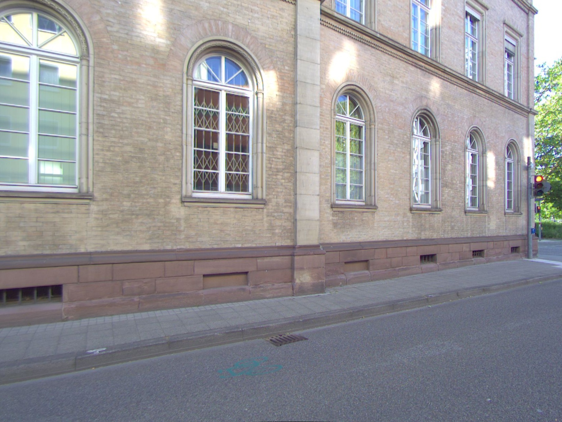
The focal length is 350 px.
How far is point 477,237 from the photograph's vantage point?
1162 cm

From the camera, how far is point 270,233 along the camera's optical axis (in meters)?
6.72

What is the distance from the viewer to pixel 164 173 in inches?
233

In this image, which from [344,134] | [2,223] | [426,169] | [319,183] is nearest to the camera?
[2,223]

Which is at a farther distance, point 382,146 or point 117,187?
point 382,146

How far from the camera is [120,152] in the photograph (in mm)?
5664

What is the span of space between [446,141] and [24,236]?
1078 centimetres

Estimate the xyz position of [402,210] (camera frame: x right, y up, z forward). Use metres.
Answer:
(3.32, 0.02, 9.35)

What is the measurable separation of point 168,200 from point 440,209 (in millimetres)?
8156

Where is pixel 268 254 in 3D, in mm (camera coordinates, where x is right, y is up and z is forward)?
(-235, -790, 6629)

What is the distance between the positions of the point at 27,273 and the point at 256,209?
142 inches

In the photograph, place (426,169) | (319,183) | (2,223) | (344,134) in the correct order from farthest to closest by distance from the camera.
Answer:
1. (426,169)
2. (344,134)
3. (319,183)
4. (2,223)

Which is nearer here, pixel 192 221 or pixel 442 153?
pixel 192 221

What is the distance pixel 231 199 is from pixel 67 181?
2.70 meters

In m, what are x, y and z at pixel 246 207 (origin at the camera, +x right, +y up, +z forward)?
(-0.65, 0.06, 6.55)

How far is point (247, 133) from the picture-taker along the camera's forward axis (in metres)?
6.80

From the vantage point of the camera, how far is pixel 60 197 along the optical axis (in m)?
5.27

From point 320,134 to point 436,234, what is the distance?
5237 mm

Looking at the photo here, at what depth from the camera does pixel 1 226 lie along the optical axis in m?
4.99

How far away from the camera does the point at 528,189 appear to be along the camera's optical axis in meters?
13.7

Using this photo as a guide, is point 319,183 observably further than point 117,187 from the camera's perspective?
Yes

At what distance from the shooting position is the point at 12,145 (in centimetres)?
564

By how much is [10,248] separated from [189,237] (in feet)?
7.99
